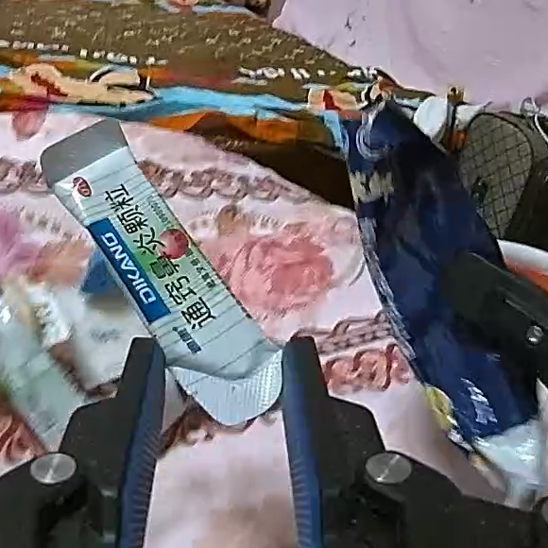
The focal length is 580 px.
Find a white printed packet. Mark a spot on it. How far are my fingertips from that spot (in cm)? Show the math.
Where the fingertips would meet: at (216, 367), depth ≈ 13.1 cm
White printed packet: at (219, 356), depth ≈ 12.7 cm
Ahead = object depth - fingertip depth = 12.7 - 13.1 = -0.4 cm
Right of the fingertips ≈ 0.1 cm
Down from the fingertips ≈ -0.3 cm
Distance = sqrt(ahead^2 + right^2 + down^2) = sqrt((-0.4)^2 + 0.1^2 + (-0.3)^2) = 0.5 cm
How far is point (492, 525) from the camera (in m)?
0.065
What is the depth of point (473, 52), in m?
1.351
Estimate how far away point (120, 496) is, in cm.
7.3
